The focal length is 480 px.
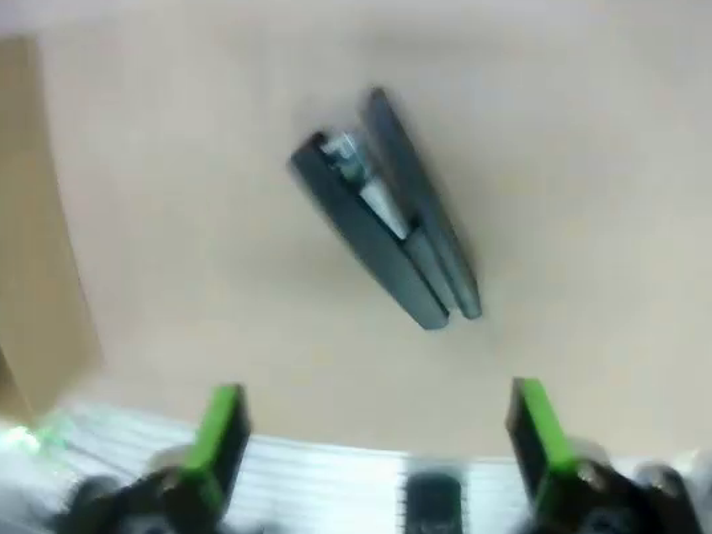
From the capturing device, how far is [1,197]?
20.3 centimetres

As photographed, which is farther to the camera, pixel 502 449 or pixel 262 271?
pixel 502 449

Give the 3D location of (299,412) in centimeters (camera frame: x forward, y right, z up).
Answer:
(31.1, -3.8, -9.9)

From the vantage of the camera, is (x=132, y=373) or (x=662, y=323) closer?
(x=662, y=323)

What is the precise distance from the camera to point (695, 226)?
0.749ft

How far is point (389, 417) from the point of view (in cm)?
30.6

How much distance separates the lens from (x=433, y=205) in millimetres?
219

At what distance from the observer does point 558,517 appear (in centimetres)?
10.2

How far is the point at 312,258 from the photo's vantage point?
0.850ft

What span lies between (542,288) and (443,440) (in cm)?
13.0

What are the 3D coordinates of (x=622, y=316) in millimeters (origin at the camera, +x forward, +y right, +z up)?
(258, 162, -30)

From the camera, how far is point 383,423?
30.8 cm

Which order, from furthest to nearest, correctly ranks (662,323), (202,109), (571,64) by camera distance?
(662,323), (202,109), (571,64)

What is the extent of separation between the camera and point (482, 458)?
1.042 ft

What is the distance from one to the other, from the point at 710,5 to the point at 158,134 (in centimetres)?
30.6

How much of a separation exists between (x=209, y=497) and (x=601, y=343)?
0.248 m

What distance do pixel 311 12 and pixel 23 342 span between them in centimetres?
23.6

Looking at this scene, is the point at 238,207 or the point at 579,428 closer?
the point at 238,207

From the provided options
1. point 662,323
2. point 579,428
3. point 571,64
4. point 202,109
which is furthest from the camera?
point 579,428

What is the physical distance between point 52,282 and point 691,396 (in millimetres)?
442

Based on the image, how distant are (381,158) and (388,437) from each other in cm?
19.2

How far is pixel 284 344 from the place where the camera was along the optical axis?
28.6cm

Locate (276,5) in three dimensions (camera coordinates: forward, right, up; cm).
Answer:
(20.1, -3.7, 12.4)
